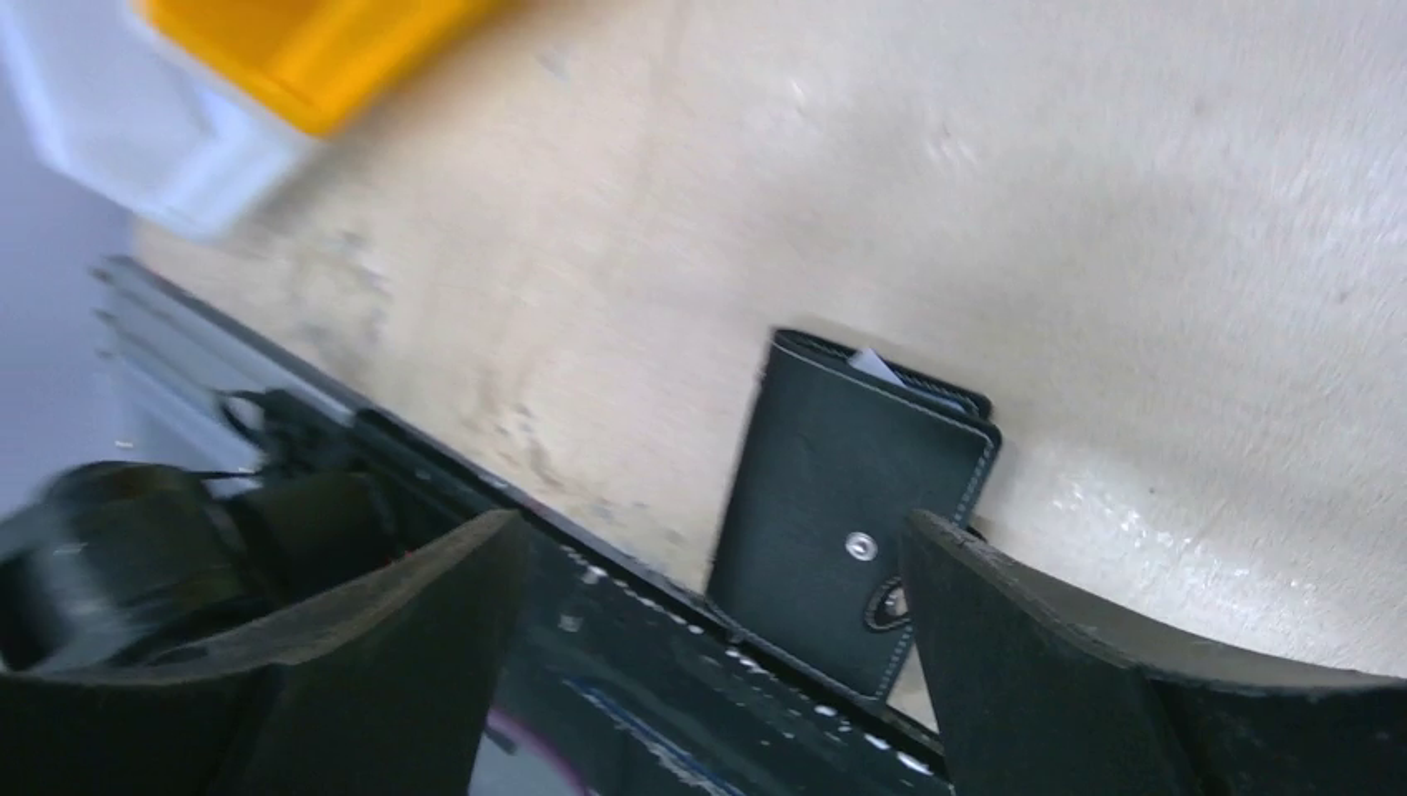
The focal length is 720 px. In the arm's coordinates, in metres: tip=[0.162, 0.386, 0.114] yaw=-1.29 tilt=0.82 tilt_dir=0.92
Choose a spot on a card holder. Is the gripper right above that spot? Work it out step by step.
Card holder: at (866, 448)
Where the gripper would land: (863, 448)
Gap right in the image ≈ 0.001 m
Gap up in the image ≈ 0.000 m
Image right, in the arm's axes = (cos(yaw), sin(yaw)) = (cos(-1.29), sin(-1.29)) = (0.277, -0.961)
Image up, in the arm's axes = (-sin(yaw), cos(yaw)) = (0.961, 0.277)
Move = gap right * image right + gap up * image up = 0.001 * (0.277, -0.961) + 0.000 * (0.961, 0.277) = (0.000, -0.001) m
New position = tip + move = (0.162, 0.386) + (0.000, -0.001) = (0.162, 0.385) m
Length of the move = sqrt(0.000^2 + (-0.001)^2) = 0.001 m
Lined up (within 0.02 m)? 0.001 < 0.02, so yes
